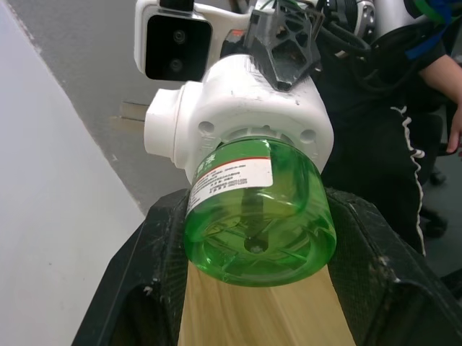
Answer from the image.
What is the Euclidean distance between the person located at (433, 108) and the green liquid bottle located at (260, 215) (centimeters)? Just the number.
104.8
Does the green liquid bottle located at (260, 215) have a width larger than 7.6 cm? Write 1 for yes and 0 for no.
0
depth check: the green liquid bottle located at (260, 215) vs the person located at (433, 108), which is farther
person
